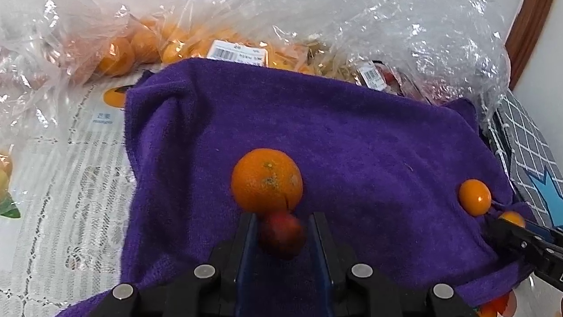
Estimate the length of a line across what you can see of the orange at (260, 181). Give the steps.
True span ≈ 4.0 cm
Opposite edges: (231, 181), (302, 181)
Span in the image = 302 - 231 = 71 px
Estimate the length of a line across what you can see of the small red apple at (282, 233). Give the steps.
True span ≈ 2.1 cm
Opposite edges: (270, 254), (293, 216)
Span in the image = sqrt((293 - 270)^2 + (254 - 216)^2) = 44 px
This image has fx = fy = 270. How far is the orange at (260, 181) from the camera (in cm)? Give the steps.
Depth = focal length * true span / span in the image = 270 * 4.0 / 71 = 15.2 cm
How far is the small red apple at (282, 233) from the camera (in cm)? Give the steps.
Depth = focal length * true span / span in the image = 270 * 2.1 / 44 = 12.9 cm
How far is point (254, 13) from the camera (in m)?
0.277
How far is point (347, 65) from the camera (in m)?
0.286
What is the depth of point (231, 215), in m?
0.155
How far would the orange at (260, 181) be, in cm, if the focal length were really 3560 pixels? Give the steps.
Depth = focal length * true span / span in the image = 3560 * 4.0 / 71 = 200.6 cm
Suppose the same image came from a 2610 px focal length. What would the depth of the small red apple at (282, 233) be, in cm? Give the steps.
Depth = focal length * true span / span in the image = 2610 * 2.1 / 44 = 124.6 cm
